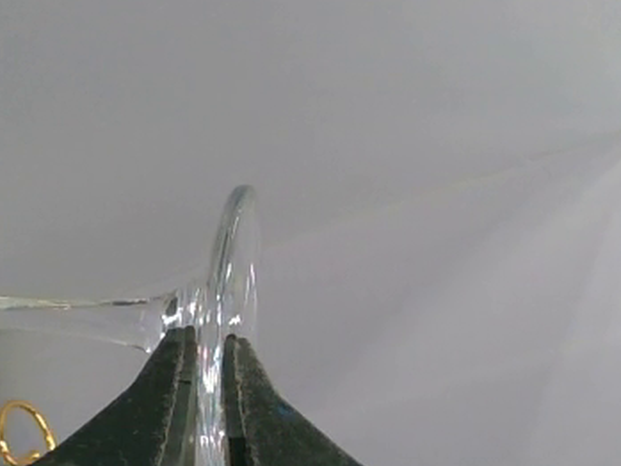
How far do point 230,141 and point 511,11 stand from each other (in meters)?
0.25

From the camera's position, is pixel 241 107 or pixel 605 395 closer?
pixel 241 107

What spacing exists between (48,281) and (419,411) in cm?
48.1

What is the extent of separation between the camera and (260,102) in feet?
1.92

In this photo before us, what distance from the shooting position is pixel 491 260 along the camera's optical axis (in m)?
0.91

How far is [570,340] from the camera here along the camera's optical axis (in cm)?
85.7

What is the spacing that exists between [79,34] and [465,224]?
631 mm

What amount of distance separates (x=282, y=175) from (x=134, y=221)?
166 mm

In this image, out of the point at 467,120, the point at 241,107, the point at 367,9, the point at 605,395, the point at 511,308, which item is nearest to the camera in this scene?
the point at 367,9

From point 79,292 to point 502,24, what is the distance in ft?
2.03

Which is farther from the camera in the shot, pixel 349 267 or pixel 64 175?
pixel 349 267

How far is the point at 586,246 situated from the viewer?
35.49 inches

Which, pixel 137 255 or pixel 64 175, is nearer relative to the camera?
pixel 64 175

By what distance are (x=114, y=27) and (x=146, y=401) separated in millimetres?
372

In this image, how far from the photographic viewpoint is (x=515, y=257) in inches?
35.82

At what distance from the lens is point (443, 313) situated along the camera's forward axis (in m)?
0.90

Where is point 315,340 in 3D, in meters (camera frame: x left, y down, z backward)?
(-0.005, 0.140, -0.909)

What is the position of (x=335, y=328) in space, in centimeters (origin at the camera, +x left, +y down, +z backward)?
(-3.0, 12.3, -91.1)

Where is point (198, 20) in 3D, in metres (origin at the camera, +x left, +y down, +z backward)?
(0.073, -0.137, -0.450)

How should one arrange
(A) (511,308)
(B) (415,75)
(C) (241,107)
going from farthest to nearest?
(A) (511,308)
(B) (415,75)
(C) (241,107)

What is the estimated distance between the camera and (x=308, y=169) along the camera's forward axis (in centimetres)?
76.1

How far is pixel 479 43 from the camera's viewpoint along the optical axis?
2.034ft

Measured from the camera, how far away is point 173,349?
12.4 cm
